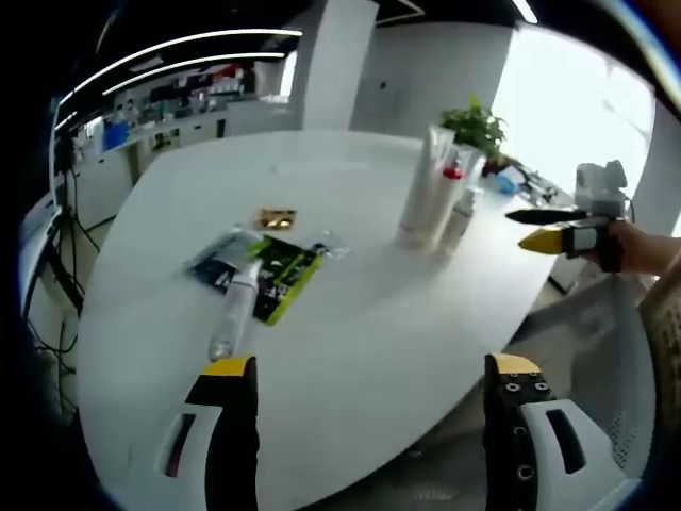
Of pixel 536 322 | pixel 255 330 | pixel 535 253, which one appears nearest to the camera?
pixel 255 330

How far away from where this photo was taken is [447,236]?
33.1cm

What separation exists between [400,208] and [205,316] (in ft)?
1.299

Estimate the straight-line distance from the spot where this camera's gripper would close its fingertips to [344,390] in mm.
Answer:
79

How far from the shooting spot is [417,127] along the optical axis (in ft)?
8.184

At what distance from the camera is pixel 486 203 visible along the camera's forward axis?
0.628 metres

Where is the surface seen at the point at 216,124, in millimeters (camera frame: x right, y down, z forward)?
(-1397, -1320, 1521)

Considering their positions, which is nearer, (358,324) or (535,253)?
(358,324)

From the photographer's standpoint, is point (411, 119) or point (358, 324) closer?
point (358, 324)

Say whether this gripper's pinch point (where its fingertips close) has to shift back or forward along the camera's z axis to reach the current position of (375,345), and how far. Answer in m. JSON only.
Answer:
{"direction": "forward", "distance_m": 0.089}

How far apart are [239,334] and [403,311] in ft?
0.577

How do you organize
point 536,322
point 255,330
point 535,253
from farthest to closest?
point 535,253 → point 536,322 → point 255,330

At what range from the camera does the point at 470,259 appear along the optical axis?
36.1 centimetres

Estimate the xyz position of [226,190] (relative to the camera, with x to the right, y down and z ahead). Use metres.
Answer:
(-0.287, -0.152, 0.397)

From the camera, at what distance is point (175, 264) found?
0.229 m

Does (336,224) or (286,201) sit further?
(286,201)

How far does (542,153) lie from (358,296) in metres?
2.455

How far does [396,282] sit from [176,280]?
288mm

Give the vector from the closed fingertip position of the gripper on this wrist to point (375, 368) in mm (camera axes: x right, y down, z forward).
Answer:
(15, 49, 70)

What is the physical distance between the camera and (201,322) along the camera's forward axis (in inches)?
7.32

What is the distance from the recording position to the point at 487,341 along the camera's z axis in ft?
0.771

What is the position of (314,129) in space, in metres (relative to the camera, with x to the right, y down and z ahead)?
(-0.600, -1.660, 2.438)

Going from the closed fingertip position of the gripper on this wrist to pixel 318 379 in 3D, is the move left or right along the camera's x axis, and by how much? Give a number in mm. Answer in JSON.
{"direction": "left", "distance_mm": 36}

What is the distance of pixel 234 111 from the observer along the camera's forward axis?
84.8 cm

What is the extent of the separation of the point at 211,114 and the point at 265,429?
8.066 ft

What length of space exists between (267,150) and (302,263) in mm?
575

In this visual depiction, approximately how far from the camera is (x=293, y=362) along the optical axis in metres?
0.183
